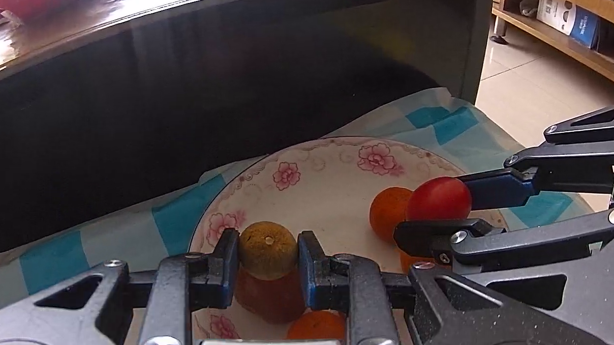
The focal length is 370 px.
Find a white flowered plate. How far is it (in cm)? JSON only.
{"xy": [321, 185], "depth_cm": 23.6}
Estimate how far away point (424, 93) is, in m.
0.31
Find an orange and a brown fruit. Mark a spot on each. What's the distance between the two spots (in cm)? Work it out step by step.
Orange: pixel (389, 205), depth ~ 19.7 cm
Brown fruit: pixel (266, 247), depth ~ 13.2 cm
Offset in the image plane ~ 6.9 cm
Depth offset = 19.7 - 13.2 = 6.5 cm
Distance = sqrt(offset in the image plane**2 + depth offset**2) = sqrt(6.9**2 + 6.5**2) = 9.5 cm
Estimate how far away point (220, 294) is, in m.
0.10
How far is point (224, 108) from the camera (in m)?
0.23
